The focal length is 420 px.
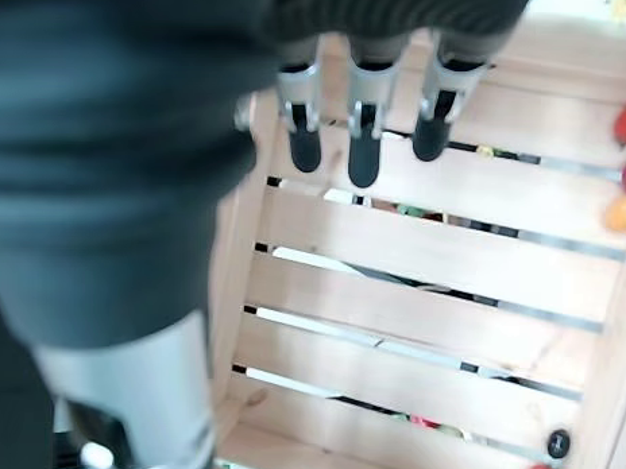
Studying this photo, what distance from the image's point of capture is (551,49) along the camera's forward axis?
0.886 feet

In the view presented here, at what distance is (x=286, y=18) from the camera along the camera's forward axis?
71 mm

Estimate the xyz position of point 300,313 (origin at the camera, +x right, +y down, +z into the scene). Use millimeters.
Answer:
(-12, 74, 389)

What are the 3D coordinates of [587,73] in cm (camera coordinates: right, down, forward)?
(17.4, -10.1, 28.5)

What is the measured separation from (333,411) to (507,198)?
0.786 ft

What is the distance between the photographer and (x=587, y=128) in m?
0.332

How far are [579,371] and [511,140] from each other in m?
0.194

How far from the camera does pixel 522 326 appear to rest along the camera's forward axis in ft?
1.158

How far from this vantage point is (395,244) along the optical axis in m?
0.369

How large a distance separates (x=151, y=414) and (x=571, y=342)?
1.214 ft

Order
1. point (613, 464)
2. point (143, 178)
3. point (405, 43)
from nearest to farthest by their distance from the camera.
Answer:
point (143, 178), point (405, 43), point (613, 464)

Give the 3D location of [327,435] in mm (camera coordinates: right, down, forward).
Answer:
(13, 190, 387)

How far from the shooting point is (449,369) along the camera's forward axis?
1.202ft

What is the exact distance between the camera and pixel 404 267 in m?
0.369

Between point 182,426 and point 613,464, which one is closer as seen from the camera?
point 182,426

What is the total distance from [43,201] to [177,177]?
1.5cm

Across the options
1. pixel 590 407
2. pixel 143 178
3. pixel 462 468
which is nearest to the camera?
pixel 143 178

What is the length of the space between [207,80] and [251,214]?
32.3cm

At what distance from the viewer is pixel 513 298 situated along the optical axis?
35.3 centimetres

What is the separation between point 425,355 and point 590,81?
235mm

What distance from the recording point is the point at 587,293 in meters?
0.341

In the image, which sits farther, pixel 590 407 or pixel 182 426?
pixel 590 407

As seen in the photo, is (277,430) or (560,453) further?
(277,430)
